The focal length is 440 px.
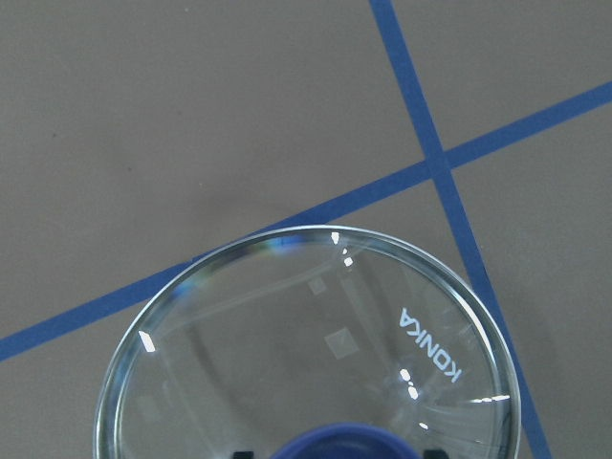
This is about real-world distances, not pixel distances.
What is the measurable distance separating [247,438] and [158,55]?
0.183 meters

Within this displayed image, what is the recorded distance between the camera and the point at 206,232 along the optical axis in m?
0.218

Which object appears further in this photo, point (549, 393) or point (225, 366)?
point (549, 393)

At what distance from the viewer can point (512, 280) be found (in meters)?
0.237

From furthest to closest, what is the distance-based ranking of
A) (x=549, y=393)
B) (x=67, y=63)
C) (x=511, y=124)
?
(x=549, y=393) → (x=511, y=124) → (x=67, y=63)

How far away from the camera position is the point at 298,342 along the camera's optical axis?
21.1 centimetres

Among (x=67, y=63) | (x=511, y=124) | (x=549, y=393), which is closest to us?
(x=67, y=63)

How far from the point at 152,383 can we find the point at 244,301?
0.180ft

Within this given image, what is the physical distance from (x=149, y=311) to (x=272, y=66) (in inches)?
4.99

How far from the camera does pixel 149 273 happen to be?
21.7 cm

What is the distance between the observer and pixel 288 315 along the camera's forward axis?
21.0cm

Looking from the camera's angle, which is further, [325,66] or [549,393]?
[549,393]

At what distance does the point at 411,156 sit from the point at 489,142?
0.041m

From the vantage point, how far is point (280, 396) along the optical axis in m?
0.211

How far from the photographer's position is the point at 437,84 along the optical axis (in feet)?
0.722

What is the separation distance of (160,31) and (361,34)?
94mm

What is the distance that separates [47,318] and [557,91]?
279mm

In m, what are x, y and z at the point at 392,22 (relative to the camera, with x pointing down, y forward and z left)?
(-0.101, 0.214, -0.042)

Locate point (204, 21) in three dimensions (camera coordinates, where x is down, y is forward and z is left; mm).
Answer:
(-97, 205, 47)

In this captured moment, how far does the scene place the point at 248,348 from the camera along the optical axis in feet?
0.689

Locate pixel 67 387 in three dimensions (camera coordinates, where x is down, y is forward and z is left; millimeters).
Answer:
(78, 220, 119)

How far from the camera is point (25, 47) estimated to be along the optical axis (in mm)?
199
